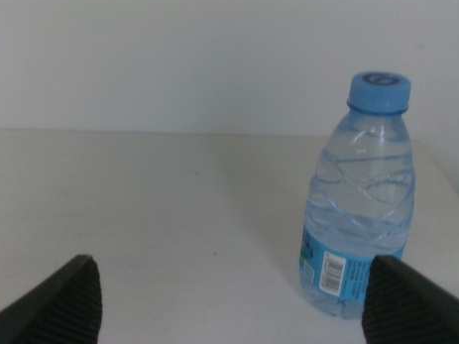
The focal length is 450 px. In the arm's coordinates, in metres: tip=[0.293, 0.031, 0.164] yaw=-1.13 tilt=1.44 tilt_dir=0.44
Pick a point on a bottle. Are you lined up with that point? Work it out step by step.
Bottle: at (360, 215)
Spot straight below the gripper: below the picture
Error right in the picture ≈ 0.080 m
Error up in the picture ≈ 0.129 m
Picture right, in the arm's axes = (cos(yaw), sin(yaw)) = (cos(-1.13), sin(-1.13)) = (0.427, -0.904)
Picture up, in the arm's axes = (-sin(yaw), cos(yaw)) = (0.904, 0.427)
Move = error right × picture right + error up × picture up = 0.080 × (0.427, -0.904) + 0.129 × (0.904, 0.427) = (0.151, -0.017) m
Goal = tip + move = (0.293, 0.031) + (0.151, -0.017) = (0.444, 0.014) m
Length of the move = √(0.151² + (-0.017)²) = 0.152 m
Lined up (within 0.02 m)? 0.152 ≥ 0.02, so no
